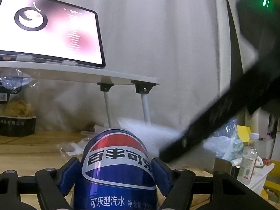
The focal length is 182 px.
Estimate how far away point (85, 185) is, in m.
0.10
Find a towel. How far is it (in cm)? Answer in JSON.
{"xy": [147, 133], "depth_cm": 17.3}
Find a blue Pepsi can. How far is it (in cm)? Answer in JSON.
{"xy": [118, 167], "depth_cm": 11.2}
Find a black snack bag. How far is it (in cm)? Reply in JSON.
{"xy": [7, 118], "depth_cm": 52.9}
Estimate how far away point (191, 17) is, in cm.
82.1
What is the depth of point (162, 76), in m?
0.79
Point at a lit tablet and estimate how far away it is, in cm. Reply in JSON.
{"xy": [45, 32], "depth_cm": 29.8}
